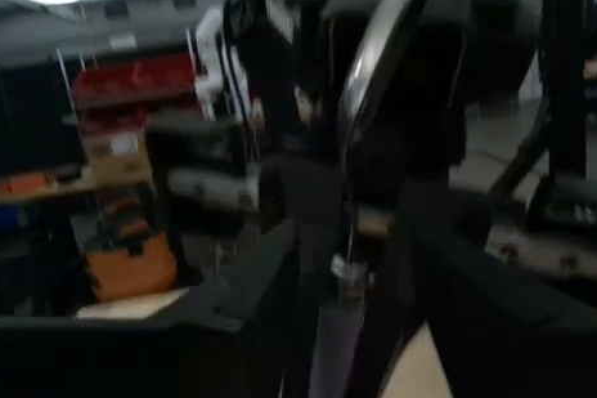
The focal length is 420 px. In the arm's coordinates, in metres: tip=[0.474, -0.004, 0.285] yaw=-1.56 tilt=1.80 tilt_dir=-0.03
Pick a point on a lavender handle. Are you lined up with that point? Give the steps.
Lavender handle: pixel (336, 329)
Going straight down, the gripper lands at: (376, 330)
Gap right in the picture ≈ -0.011 m
Gap up in the picture ≈ 0.002 m
Picture right, in the arm's axes = (cos(yaw), sin(yaw)) = (cos(-1.56), sin(-1.56)) = (0.011, -1.000)
Picture up, in the arm's axes = (-sin(yaw), cos(yaw)) = (1.000, 0.011)
Move = gap right × picture right + gap up × picture up = -0.011 × (0.011, -1.000) + 0.002 × (1.000, 0.011) = (0.002, 0.011) m
Target = tip + move = (0.474, -0.004) + (0.002, 0.011) = (0.476, 0.007) m
Distance to move = √(0.002² + 0.011²) = 0.011 m
Lined up (within 0.02 m)? 0.011 < 0.02, so yes
